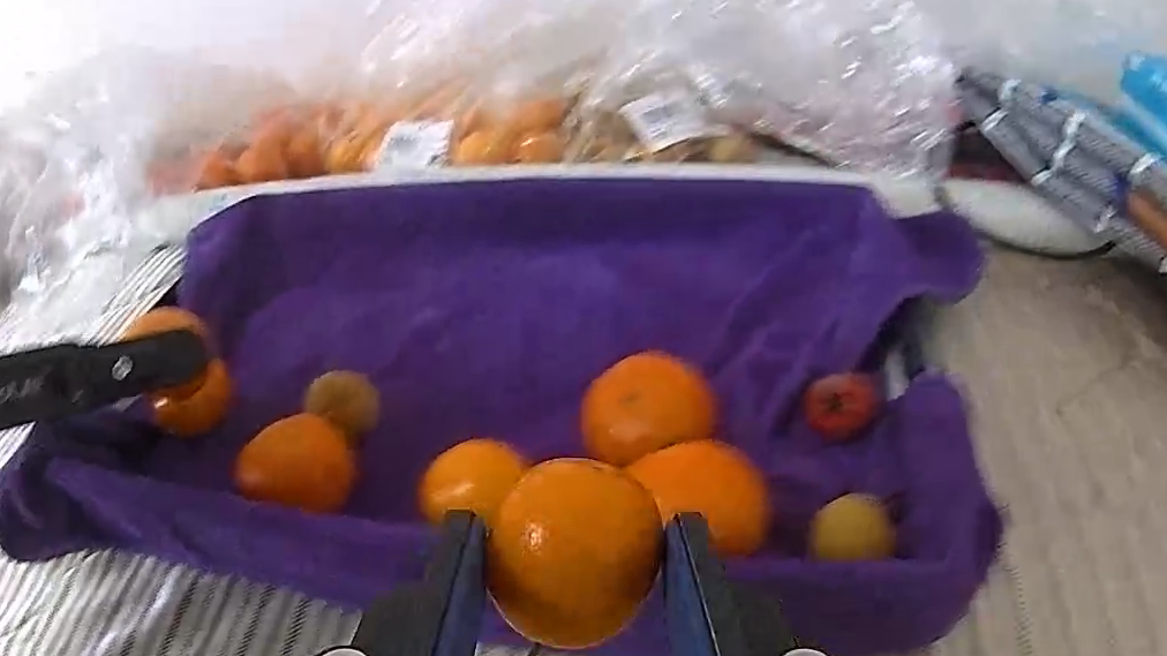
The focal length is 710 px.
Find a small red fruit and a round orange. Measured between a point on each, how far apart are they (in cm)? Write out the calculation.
Small red fruit: pixel (845, 401), depth ≈ 21.5 cm
Round orange: pixel (647, 401), depth ≈ 21.3 cm
Offset across the image ≈ 6.5 cm
Depth offset = 21.5 - 21.3 = 0.2 cm
Total distance = sqrt(offset across the image^2 + depth offset^2) = sqrt(6.5^2 + 0.2^2) = 6.5 cm
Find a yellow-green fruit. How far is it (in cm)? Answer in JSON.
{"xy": [851, 526], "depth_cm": 18.1}
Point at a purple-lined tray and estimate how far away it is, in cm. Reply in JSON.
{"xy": [480, 302], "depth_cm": 31.5}
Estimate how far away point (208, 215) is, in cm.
39.7
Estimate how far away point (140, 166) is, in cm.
37.4
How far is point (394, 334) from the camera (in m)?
0.306
